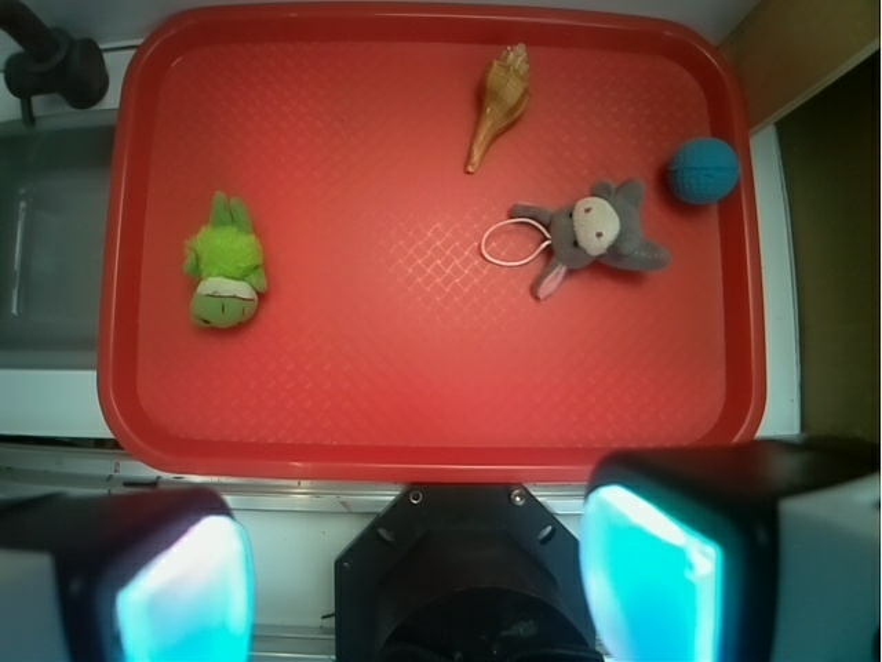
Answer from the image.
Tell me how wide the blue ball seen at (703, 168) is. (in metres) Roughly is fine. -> approx. 0.04 metres
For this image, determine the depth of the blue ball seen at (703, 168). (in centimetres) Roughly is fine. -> approx. 28 centimetres
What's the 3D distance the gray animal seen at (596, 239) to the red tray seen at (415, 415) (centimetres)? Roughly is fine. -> approx. 15 centimetres
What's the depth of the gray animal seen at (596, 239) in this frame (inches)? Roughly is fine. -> approx. 10 inches
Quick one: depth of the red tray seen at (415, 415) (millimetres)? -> approx. 291 millimetres
